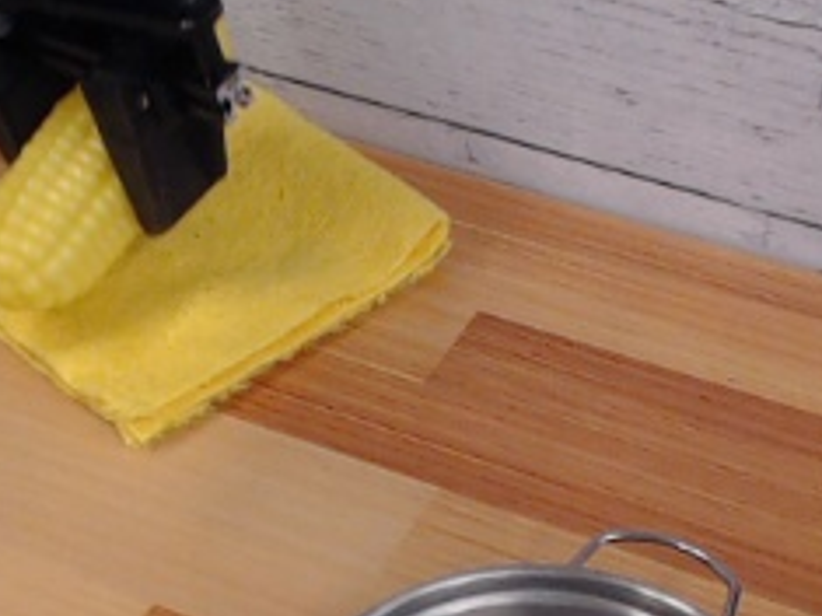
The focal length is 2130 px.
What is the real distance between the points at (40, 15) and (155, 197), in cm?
4.9
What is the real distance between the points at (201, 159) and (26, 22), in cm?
5.0
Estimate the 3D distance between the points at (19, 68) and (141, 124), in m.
0.060
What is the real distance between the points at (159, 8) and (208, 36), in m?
0.012
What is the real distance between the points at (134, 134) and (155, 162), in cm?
0.9
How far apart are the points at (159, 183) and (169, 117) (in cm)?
1.8
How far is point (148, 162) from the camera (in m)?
0.479
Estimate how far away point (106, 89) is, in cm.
46.6
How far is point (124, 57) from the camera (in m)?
0.466
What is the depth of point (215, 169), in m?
0.508
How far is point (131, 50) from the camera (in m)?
0.466
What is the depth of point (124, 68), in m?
0.464
